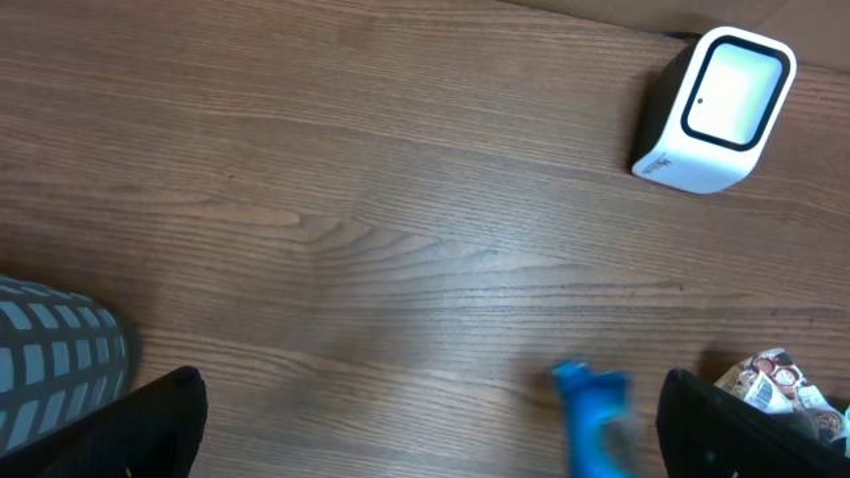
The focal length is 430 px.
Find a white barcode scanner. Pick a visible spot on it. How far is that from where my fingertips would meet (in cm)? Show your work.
Where the fingertips would meet: at (422, 392), depth ≈ 9.5 cm
White barcode scanner: at (724, 84), depth ≈ 36.1 cm
Forward = object depth − fingertip depth = 36.1 − 9.5 = 26.6 cm
Right of the fingertips ≈ 25.2 cm
Down from the fingertips ≈ -16.5 cm
Distance = √(forward² + right² + down²) = √(26.6² + 25.2² + (-16.5)²) = 40.2 cm
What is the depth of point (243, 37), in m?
0.42
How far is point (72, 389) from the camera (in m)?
0.27
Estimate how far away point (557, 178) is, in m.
0.42
